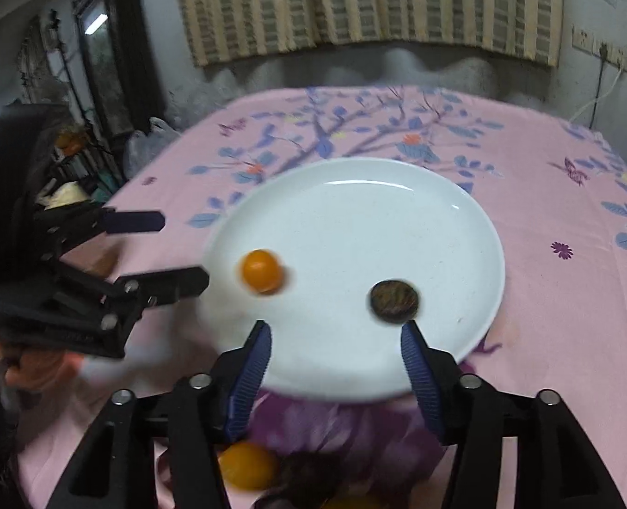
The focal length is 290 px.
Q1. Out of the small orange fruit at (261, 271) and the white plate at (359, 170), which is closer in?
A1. the small orange fruit

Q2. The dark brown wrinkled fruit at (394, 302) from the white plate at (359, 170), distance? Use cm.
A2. 17.3 cm

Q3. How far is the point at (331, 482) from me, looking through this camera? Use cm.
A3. 12.7 cm

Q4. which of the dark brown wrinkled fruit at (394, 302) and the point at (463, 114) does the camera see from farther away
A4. the point at (463, 114)

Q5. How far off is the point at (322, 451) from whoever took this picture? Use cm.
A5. 15.4 cm

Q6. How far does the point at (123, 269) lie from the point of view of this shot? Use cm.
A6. 30.9 cm

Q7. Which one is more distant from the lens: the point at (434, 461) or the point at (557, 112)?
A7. the point at (557, 112)

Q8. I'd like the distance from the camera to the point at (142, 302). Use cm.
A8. 11.7 cm

